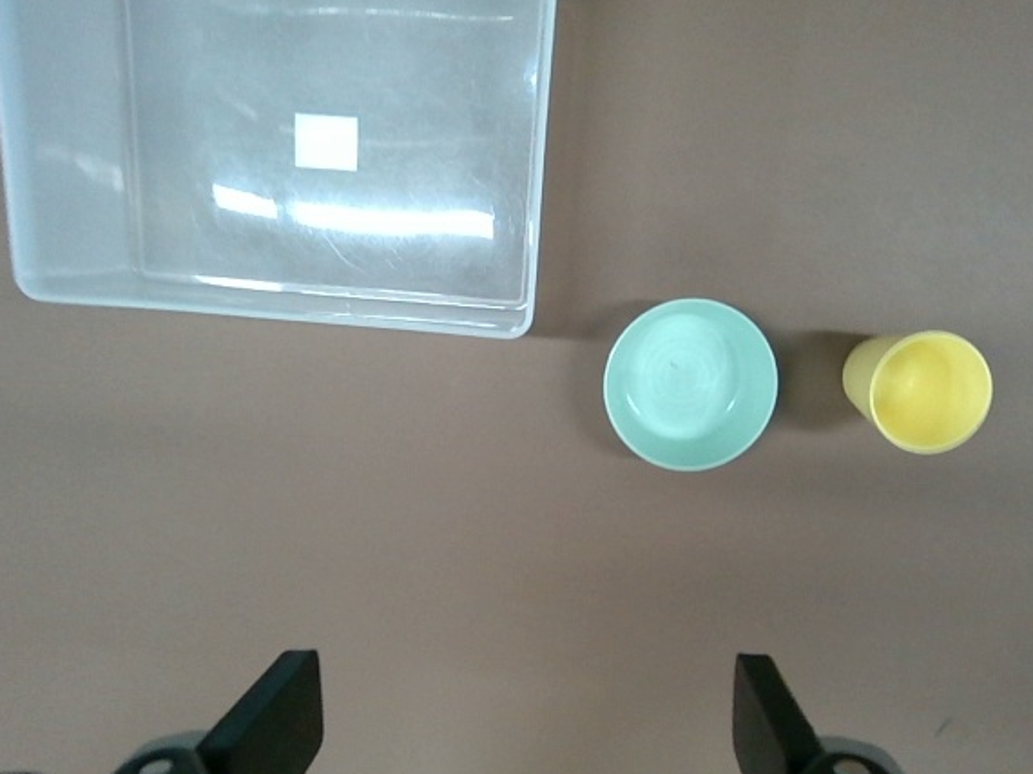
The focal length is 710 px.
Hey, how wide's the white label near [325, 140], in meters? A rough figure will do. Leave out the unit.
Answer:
0.04
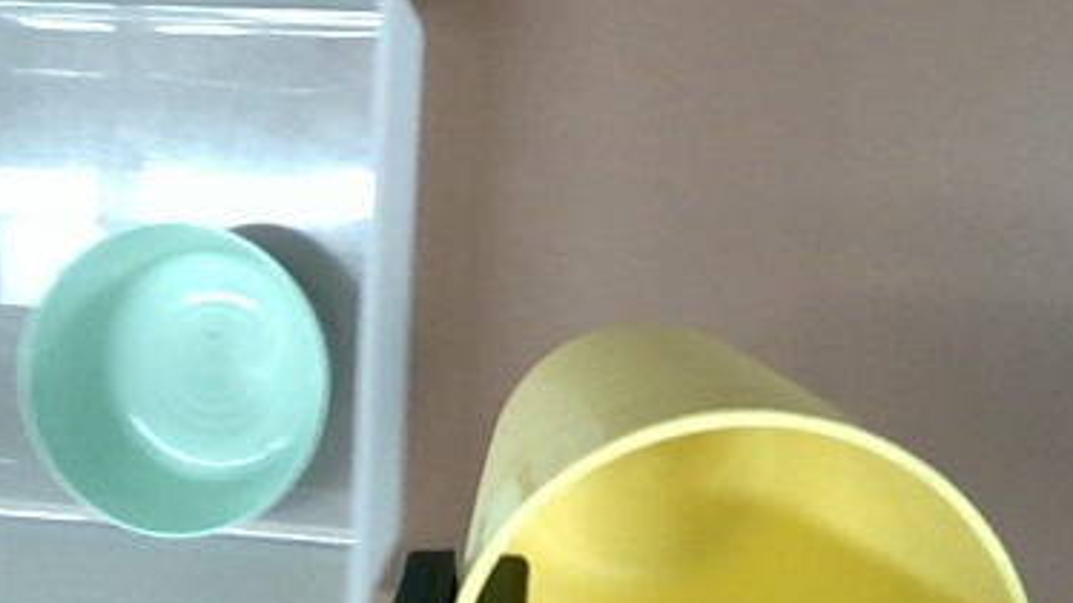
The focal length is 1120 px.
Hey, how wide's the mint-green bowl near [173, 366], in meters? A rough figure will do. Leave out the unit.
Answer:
0.12
